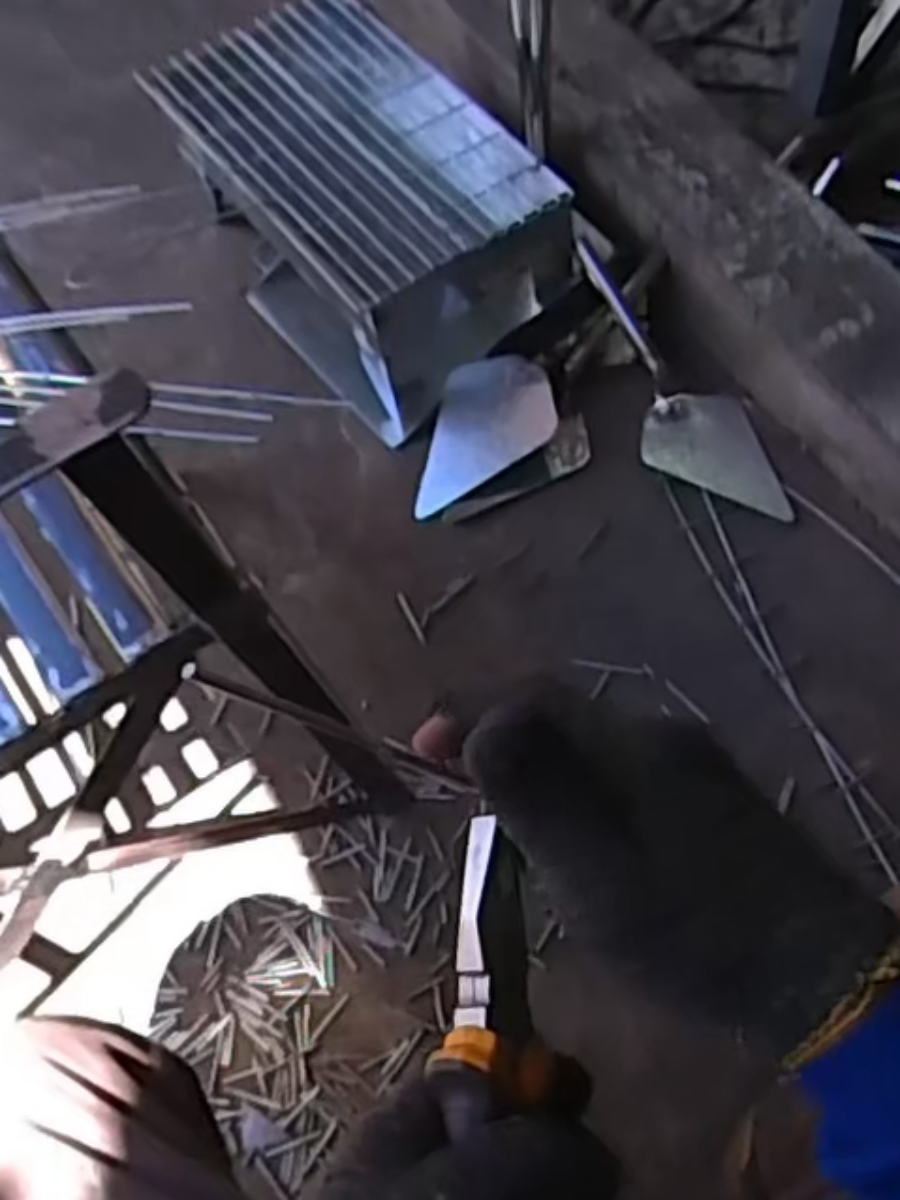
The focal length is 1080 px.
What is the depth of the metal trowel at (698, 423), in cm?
106.1
